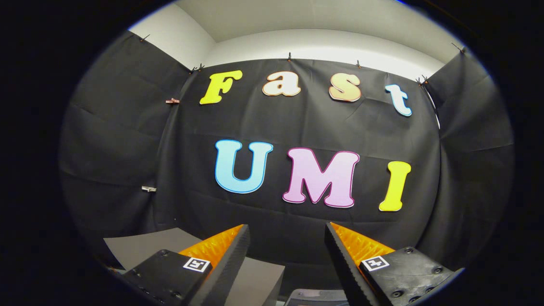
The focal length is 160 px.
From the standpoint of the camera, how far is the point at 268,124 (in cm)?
81.7

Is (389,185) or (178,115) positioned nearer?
(389,185)

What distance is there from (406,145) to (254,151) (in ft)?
2.892

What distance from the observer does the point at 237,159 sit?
32.03 inches

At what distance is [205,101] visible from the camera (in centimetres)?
93.0

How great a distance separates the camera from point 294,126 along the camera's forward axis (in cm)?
78.7

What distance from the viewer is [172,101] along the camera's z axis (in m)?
0.928

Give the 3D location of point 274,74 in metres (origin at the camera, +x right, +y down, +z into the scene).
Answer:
(-0.001, -0.585, 0.880)

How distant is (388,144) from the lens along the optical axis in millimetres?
669

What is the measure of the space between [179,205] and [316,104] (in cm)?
113.1

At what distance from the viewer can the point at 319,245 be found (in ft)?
2.095

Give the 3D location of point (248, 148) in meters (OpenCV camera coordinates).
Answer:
(-0.126, -0.027, 0.812)

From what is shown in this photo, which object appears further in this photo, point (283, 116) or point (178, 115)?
point (178, 115)

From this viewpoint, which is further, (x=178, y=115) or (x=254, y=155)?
(x=178, y=115)

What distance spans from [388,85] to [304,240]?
49.06 inches

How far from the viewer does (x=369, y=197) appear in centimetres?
63.5

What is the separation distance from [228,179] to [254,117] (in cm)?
40.9
